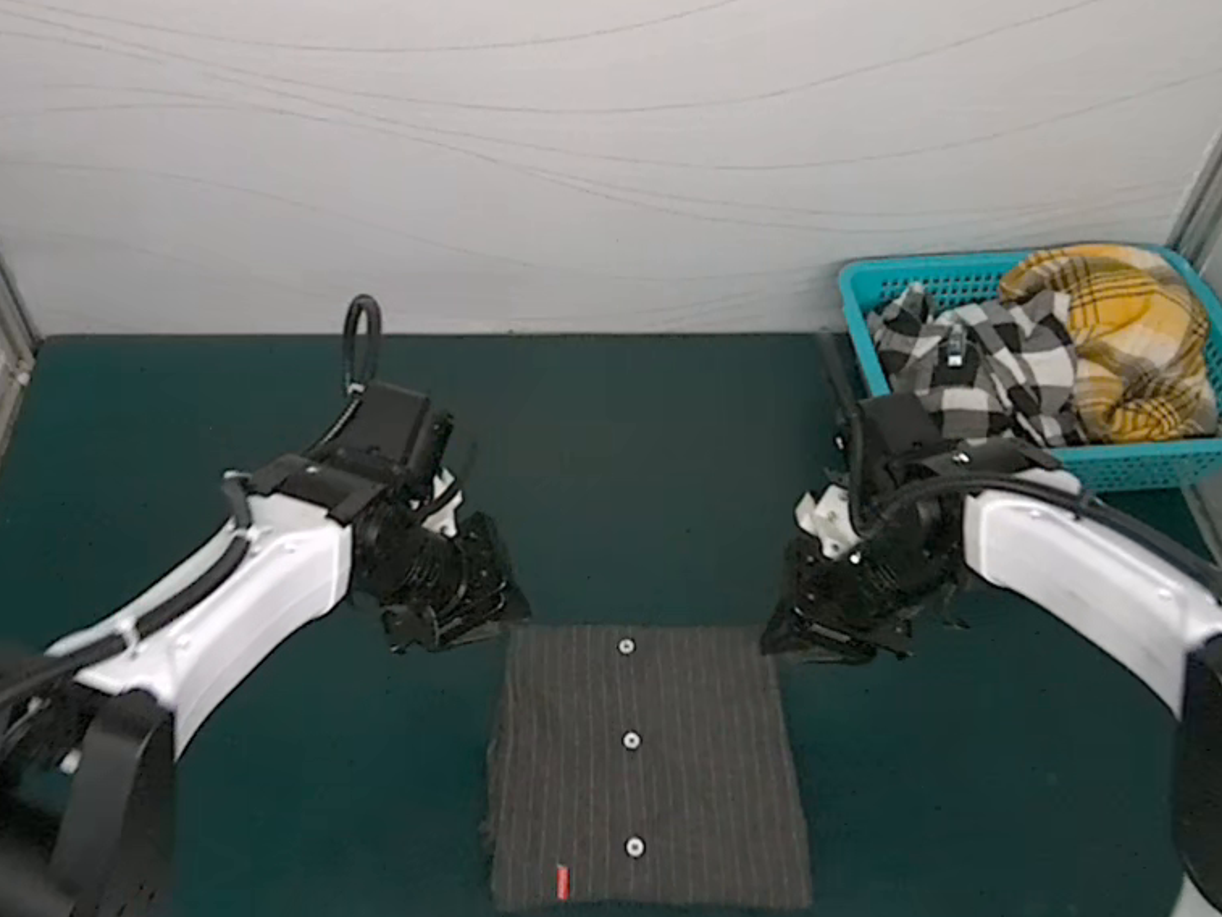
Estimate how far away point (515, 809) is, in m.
0.883
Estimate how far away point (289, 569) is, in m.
0.605
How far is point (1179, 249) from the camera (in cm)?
117.7
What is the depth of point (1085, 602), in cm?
60.1
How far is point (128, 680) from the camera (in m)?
0.500
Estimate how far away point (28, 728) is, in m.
0.507
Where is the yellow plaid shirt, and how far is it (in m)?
(1138, 326), 1.084 m
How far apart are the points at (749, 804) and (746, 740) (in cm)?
5.5
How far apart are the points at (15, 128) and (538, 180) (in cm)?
48.0
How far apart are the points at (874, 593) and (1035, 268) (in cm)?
53.0
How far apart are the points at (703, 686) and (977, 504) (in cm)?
35.6
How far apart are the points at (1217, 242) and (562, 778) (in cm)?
83.2
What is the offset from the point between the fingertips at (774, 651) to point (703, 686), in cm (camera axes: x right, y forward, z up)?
-5.0, 4.0, -3.6
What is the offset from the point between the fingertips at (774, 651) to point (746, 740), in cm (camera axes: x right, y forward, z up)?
-2.1, 0.4, -7.0
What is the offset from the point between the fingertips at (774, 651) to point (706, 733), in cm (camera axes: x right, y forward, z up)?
-5.2, 0.4, -6.5
